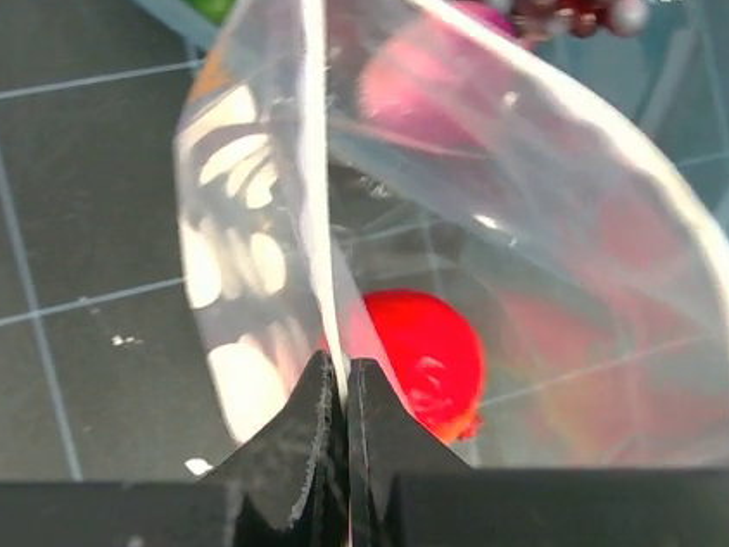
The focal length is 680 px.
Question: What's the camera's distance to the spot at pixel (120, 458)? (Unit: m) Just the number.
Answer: 0.340

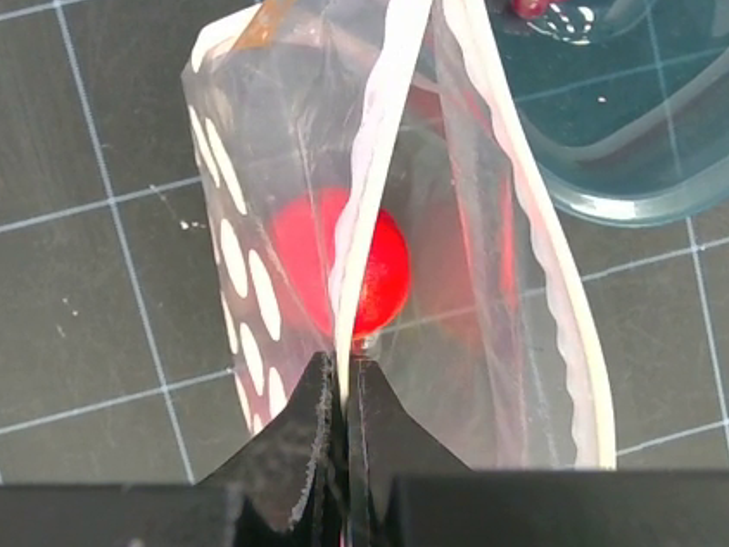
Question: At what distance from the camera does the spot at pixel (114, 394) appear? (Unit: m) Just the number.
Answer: 0.377

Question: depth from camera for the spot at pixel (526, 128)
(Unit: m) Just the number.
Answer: 0.382

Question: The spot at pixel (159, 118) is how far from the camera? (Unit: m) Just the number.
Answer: 0.368

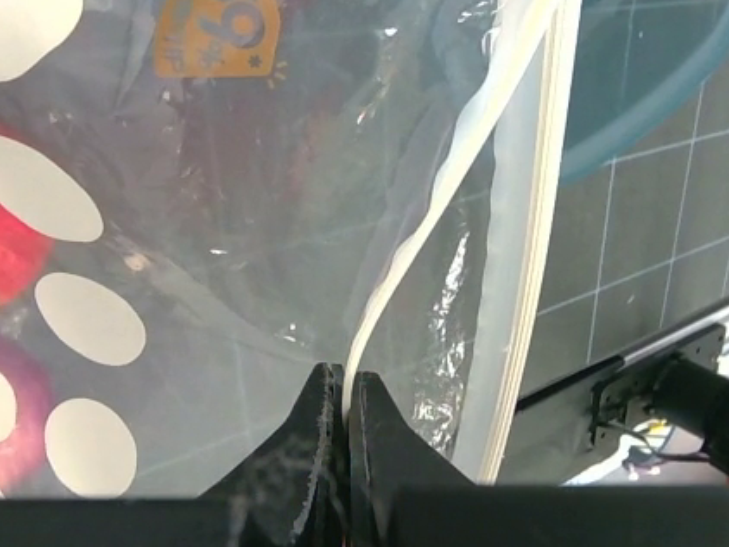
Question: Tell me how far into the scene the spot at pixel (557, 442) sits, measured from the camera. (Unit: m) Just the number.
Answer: 0.599

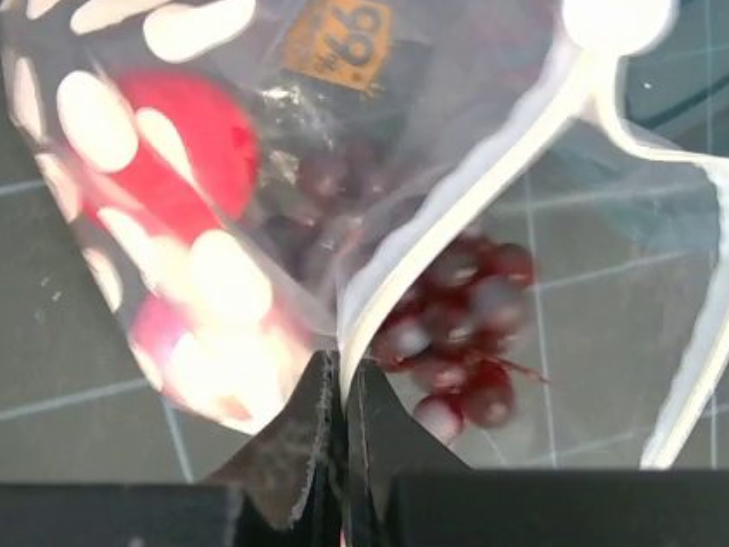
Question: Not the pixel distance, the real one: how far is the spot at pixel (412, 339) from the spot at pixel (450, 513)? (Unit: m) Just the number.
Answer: 0.155

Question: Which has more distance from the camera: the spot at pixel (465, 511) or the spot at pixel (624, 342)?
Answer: spot at pixel (624, 342)

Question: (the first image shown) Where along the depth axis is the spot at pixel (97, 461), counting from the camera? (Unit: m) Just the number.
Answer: 0.337

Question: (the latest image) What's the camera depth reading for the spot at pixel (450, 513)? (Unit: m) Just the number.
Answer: 0.033

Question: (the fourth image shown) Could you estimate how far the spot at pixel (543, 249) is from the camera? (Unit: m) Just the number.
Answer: 0.370

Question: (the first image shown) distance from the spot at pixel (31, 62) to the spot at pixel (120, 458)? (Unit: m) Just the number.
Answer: 0.201

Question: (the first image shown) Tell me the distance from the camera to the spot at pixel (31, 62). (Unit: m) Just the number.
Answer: 0.333

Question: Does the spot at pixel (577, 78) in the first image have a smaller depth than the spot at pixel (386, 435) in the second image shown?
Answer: nope

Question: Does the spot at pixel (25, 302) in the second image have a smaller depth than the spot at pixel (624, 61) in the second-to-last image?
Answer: yep

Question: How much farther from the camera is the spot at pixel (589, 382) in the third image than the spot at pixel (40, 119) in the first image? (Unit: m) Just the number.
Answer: 0.255

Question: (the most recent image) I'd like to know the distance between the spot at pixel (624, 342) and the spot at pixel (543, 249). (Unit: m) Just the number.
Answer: 0.080

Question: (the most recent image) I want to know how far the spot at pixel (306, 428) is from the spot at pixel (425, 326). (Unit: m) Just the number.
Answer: 0.092

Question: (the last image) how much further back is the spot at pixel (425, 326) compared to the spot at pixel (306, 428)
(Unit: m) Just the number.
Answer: 0.088

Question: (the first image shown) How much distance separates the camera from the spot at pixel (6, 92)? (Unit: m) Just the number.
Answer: 0.330

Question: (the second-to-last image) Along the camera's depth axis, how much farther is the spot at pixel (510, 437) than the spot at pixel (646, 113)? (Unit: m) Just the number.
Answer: 0.166

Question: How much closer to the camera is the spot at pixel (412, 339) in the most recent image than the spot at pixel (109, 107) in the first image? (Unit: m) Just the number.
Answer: 0.153

